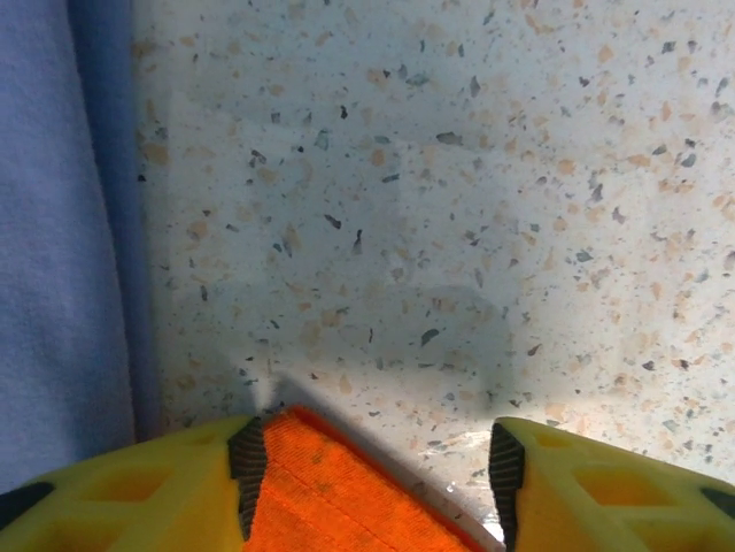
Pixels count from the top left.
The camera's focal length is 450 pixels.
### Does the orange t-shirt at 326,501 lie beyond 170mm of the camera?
No

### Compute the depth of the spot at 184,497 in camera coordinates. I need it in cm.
That's 6.1cm.

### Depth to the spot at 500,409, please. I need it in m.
0.099m or so.

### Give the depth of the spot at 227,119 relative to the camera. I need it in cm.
8.3cm or so.

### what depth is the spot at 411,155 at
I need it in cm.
8.8cm.

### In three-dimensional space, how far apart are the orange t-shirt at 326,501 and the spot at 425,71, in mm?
Best guess: 91mm.

